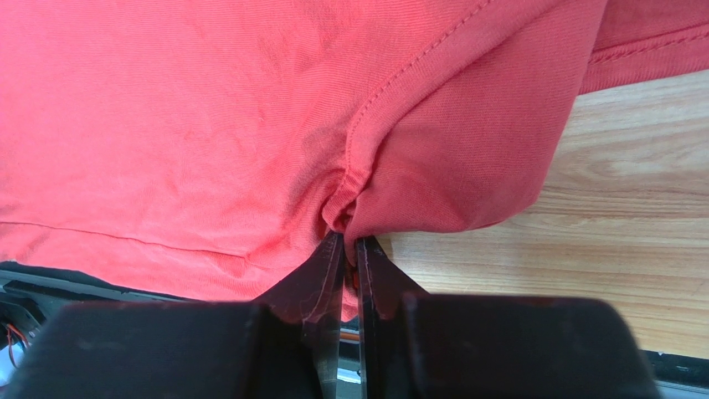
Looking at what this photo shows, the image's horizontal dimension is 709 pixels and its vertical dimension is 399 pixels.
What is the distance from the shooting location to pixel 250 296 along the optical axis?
0.205 m

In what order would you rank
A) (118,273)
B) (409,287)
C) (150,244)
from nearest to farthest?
(409,287)
(150,244)
(118,273)

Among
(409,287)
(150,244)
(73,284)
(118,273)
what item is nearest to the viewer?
(409,287)

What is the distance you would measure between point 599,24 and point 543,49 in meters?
0.012

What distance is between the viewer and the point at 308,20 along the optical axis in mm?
115

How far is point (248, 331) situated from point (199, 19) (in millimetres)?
130

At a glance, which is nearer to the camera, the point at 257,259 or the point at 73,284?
the point at 257,259

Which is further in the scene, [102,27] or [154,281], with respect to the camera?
[154,281]

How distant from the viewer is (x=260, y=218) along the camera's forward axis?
16.9 cm

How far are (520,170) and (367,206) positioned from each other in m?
0.053

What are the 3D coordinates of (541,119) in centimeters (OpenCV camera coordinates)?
(5.5, -2.2, 10.1)

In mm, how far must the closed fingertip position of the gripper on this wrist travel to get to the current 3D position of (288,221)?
31

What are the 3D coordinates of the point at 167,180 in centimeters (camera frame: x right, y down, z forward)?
(-9.4, -0.9, 18.3)

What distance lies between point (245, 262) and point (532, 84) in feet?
0.509

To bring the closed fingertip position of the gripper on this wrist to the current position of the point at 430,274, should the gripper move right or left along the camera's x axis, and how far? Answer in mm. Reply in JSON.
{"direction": "right", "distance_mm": 34}

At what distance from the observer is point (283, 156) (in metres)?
0.146

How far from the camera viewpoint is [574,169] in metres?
0.107

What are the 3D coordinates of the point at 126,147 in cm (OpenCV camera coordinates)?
(-11.5, -2.6, 18.3)

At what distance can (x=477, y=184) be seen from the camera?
0.386ft

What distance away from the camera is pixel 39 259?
28.6 cm

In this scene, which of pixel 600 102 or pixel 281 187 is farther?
pixel 281 187

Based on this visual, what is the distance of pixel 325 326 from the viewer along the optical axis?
0.078 meters

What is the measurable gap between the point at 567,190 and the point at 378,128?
6.3cm

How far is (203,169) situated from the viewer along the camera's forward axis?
169mm

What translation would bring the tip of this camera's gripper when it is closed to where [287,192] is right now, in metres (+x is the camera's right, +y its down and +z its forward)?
(-0.026, -0.020, 0.005)

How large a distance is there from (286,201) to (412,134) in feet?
0.216

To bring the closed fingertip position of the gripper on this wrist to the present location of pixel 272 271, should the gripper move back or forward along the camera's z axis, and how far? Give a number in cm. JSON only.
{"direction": "forward", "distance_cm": 3.4}
